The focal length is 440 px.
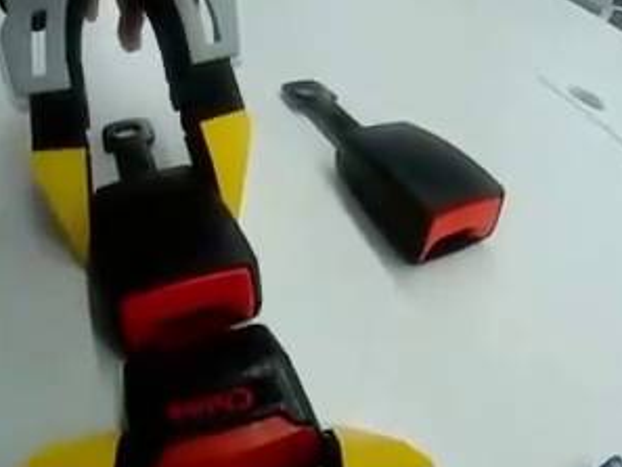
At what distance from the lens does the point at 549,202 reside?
0.751 ft

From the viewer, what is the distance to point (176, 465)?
0.303 feet

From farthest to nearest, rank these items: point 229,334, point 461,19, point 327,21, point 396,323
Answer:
point 461,19, point 327,21, point 396,323, point 229,334

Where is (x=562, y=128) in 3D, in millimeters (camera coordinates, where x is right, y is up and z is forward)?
(202, 80, 303)

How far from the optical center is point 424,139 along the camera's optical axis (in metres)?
0.205

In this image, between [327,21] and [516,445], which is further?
[327,21]

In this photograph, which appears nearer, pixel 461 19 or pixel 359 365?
pixel 359 365

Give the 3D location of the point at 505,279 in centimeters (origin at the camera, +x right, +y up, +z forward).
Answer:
(8.7, -1.9, 18.2)

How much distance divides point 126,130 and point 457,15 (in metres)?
0.435

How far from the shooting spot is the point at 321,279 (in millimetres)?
171

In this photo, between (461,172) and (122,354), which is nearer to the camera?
(122,354)

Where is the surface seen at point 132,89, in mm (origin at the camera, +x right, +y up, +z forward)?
(-118, 101, 275)

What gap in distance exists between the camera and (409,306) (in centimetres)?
16.6

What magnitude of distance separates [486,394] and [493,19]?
0.513m

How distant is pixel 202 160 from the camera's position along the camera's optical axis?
17.7 centimetres

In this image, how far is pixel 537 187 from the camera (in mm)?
237

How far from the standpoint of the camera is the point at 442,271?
0.181m

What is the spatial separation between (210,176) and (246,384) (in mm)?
94

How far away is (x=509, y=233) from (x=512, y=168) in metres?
0.062

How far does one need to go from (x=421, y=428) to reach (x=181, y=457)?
0.077 metres

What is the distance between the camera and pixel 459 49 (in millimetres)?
391

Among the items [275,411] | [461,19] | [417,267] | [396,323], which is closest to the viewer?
[275,411]
